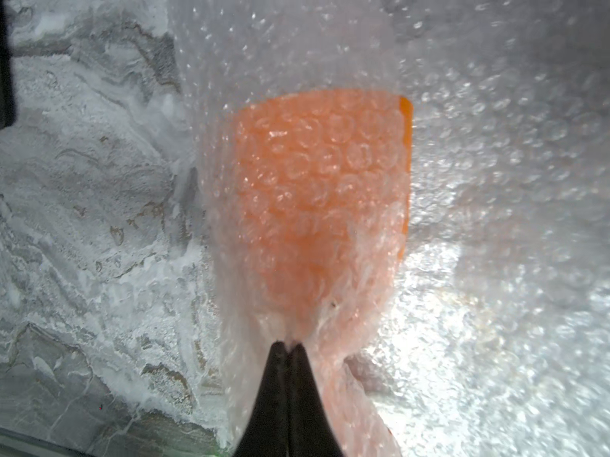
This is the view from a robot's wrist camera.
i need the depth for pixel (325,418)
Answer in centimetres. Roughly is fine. 6 cm
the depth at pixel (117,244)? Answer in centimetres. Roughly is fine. 21 cm
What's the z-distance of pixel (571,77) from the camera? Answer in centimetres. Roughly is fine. 14 cm
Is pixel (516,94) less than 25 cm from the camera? yes
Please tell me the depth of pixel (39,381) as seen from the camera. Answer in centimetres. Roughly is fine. 24 cm
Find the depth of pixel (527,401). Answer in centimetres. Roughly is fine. 16 cm
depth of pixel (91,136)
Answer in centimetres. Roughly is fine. 20 cm
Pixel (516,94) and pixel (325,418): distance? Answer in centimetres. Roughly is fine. 18 cm
